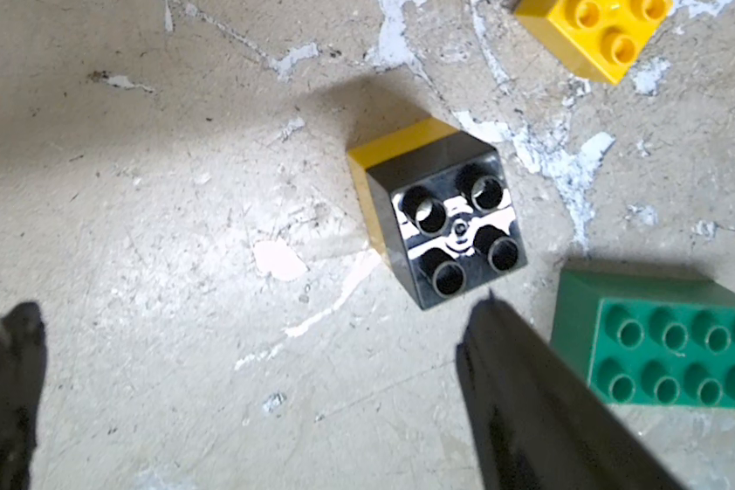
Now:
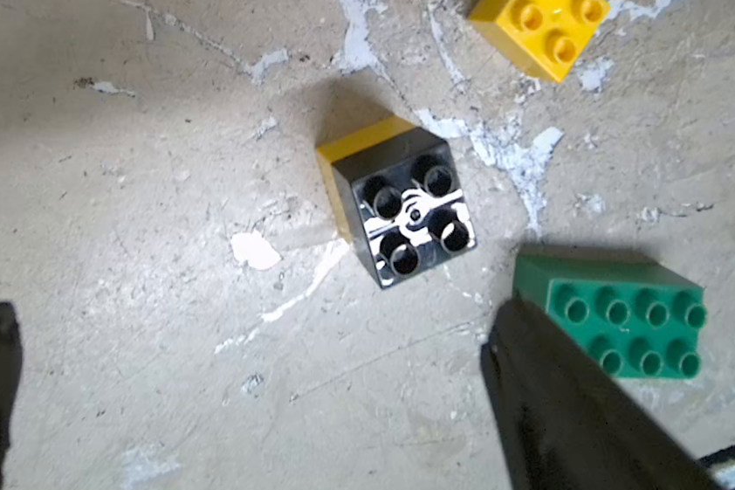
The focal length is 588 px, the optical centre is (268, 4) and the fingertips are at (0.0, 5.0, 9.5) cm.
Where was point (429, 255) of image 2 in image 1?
[473, 273]
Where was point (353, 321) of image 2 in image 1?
[384, 338]
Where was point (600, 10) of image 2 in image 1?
[662, 6]
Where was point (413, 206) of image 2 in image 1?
[457, 220]
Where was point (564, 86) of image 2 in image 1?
[617, 88]
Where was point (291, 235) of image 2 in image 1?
[318, 244]
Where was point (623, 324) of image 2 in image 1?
[680, 349]
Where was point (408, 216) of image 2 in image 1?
[451, 230]
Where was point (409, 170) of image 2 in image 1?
[454, 180]
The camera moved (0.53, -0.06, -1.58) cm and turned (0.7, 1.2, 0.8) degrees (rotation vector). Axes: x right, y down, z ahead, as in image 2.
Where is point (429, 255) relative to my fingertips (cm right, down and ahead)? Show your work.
In image 1: (473, 273)
Lens distortion: small
Corrected for the turn = (473, 273) rotated by (-0.7, -1.2, -0.8) degrees = (464, 277)
Disparity in x = 464 - 429 = 35 px
Pixels from centre = 464 - 268 = 196 px
Depth = (focal length * move right - pixels from centre * move ahead) / disparity = (588 * 0.53 - 196 * (-1.58)) / 35 = (311.64 - (-309.68)) / 35 = 621.32 / 35 = 17.8 cm
Right of the camera ≈ 4.9 cm
Down from the camera ≈ 7.1 cm
Offset = (right, down, depth) - fingertips = (4.9, 7.1, 17.8) - (0.0, 5.0, 9.5) = (4.9, 2.1, 8.3) cm
Would the fingertips close on that exact spot? no
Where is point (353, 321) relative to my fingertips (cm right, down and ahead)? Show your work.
In image 1: (384, 338)
Lens distortion: small
Corrected for the turn = (384, 338) rotated by (-0.7, -1.2, -0.8) degrees = (377, 345)
Disparity in x = 377 - 353 = 24 px
Pixels from centre = 377 - 268 = 109 px
Depth = (focal length * move right - pixels from centre * move ahead) / disparity = (588 * 0.53 - 109 * (-1.58)) / 24 = (311.64 - (-172.22)) / 24 = 483.86 / 24 = 20.2 cm
Right of the camera ≈ 2.9 cm
Down from the camera ≈ 10.2 cm
Offset = (right, down, depth) - fingertips = (2.9, 10.2, 20.2) - (0.0, 5.0, 9.5) = (2.9, 5.2, 10.7) cm
Would the fingertips close on that exact spot? no
